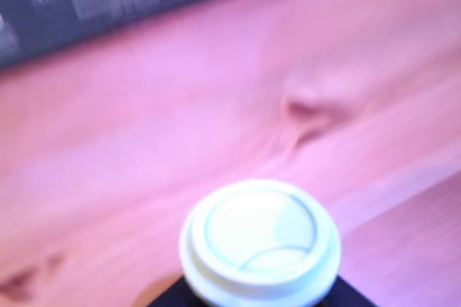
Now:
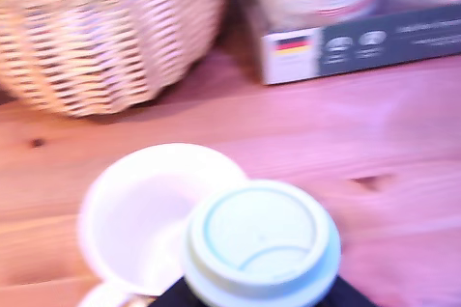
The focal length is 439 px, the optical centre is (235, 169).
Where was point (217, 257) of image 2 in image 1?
moved
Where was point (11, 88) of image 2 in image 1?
out of view
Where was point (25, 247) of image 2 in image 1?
out of view
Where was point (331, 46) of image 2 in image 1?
out of view
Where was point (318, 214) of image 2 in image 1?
moved
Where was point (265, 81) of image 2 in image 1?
out of view
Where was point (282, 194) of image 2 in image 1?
moved
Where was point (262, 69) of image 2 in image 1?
out of view
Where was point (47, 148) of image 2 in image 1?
out of view
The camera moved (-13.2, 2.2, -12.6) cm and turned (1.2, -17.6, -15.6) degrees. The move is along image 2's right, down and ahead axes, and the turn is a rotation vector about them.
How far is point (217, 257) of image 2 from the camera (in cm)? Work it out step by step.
Match in image 1: it moved, so can't triangulate
Depth ≈ 8.9 cm
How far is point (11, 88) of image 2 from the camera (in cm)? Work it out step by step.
Match in image 1: out of view, so can't triangulate
Depth ≈ 32.0 cm
